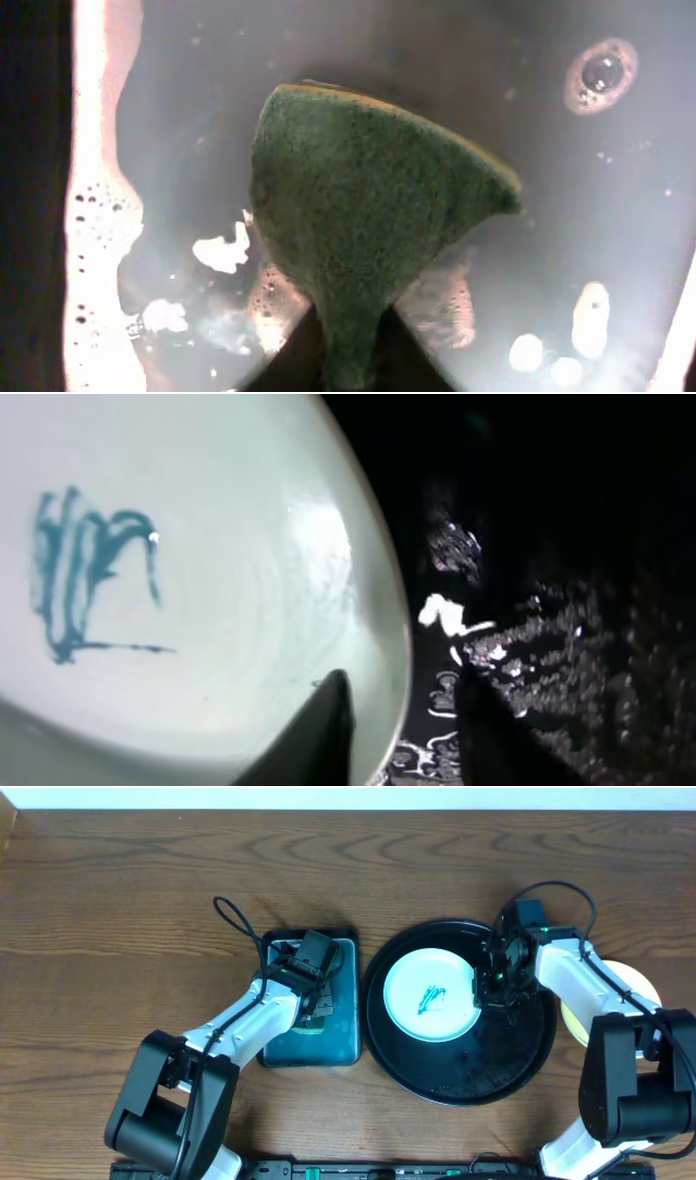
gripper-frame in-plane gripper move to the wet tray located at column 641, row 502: right 0.046 m / up 0.044 m
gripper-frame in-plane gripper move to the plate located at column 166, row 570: left 0.052 m / up 0.023 m
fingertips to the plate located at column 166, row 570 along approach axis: 0.018 m
